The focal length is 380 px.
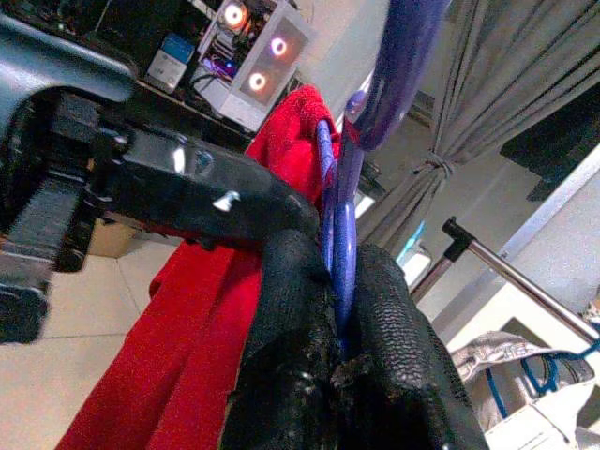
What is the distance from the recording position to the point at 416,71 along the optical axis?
56mm

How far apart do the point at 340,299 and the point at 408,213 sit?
4.039 ft

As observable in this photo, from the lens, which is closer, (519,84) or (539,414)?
(539,414)

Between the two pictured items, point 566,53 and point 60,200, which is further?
point 566,53

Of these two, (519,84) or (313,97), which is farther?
(519,84)

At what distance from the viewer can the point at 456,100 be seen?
4.006 feet

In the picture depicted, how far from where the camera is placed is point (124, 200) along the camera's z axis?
10.9cm

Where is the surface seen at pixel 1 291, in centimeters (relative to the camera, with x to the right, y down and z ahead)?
(-5.6, 1.4, 7.1)

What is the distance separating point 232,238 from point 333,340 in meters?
0.073

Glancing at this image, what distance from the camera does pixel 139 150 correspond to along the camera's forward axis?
0.105 meters

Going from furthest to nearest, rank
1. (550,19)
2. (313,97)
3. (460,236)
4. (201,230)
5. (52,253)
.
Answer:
(550,19)
(460,236)
(313,97)
(201,230)
(52,253)

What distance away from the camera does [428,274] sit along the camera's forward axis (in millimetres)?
655

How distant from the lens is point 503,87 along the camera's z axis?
1.120 m

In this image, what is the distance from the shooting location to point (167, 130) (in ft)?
0.405

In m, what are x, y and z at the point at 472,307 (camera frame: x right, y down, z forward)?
(0.543, 0.277, 1.180)

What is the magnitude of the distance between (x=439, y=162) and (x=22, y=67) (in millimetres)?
1286

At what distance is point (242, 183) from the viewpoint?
0.401ft

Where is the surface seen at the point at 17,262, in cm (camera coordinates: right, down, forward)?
(-5.6, 0.9, 7.5)

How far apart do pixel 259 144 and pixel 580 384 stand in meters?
0.485

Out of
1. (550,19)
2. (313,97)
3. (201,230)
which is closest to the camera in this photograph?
(201,230)

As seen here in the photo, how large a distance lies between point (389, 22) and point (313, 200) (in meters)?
0.089

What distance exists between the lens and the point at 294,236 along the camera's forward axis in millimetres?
80

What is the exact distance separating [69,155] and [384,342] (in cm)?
8.9
